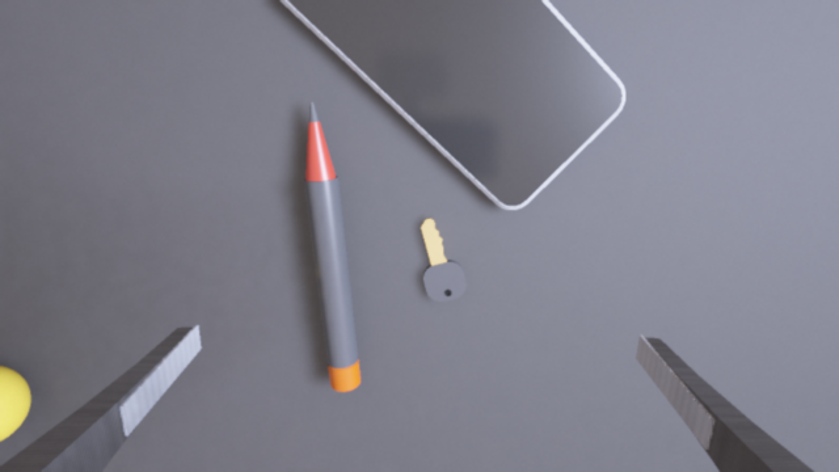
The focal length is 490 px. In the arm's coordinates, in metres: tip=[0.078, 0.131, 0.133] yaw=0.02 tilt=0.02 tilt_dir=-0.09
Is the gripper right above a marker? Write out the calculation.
Marker: at (331, 260)
Going straight down, the gripper lands at: (415, 212)
Offset right in the picture: about -0.038 m
Offset up in the picture: about -0.020 m
Picture right, in the arm's axes = (cos(yaw), sin(yaw)) = (cos(0.02), sin(0.02)) = (1.000, 0.020)
Picture up, in the arm's axes = (-sin(yaw), cos(yaw)) = (-0.020, 1.000)
Move = offset right * picture right + offset up * picture up = -0.038 * (1.000, 0.020) + (-0.020) * (-0.020, 1.000) = (-0.038, -0.021) m
New position = tip + move = (0.078, 0.131) + (-0.038, -0.021) = (0.040, 0.110) m
Length of the move = sqrt((-0.038)^2 + (-0.021)^2) = 0.043 m
Lined up (within 0.02 m)? 0.043 >= 0.02, so no
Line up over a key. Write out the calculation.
Key: at (441, 268)
Going straight down, the gripper lands at: (415, 212)
Offset right in the picture: about 0.012 m
Offset up in the picture: about -0.027 m
Picture right, in the arm's axes = (cos(yaw), sin(yaw)) = (cos(0.02), sin(0.02)) = (1.000, 0.020)
Picture up, in the arm's axes = (-sin(yaw), cos(yaw)) = (-0.020, 1.000)
Move = offset right * picture right + offset up * picture up = 0.012 * (1.000, 0.020) + (-0.027) * (-0.020, 1.000) = (0.013, -0.027) m
New position = tip + move = (0.078, 0.131) + (0.013, -0.027) = (0.091, 0.104) m
Length of the move = sqrt(0.013^2 + (-0.027)^2) = 0.030 m
Lined up before moving (within 0.02 m)? 0.030 >= 0.02, so no
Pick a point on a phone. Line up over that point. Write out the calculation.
Phone: at (479, 81)
Going straight down, the gripper lands at: (415, 212)
Offset right in the picture: about 0.025 m
Offset up in the picture: about 0.060 m
Picture right, in the arm's axes = (cos(yaw), sin(yaw)) = (cos(0.02), sin(0.02)) = (1.000, 0.020)
Picture up, in the arm's axes = (-sin(yaw), cos(yaw)) = (-0.020, 1.000)
Move = offset right * picture right + offset up * picture up = 0.025 * (1.000, 0.020) + 0.060 * (-0.020, 1.000) = (0.024, 0.060) m
New position = tip + move = (0.078, 0.131) + (0.024, 0.060) = (0.102, 0.191) m
Length of the move = sqrt(0.024^2 + 0.060^2) = 0.065 m
Lined up before moving (within 0.02 m)? 0.065 >= 0.02, so no
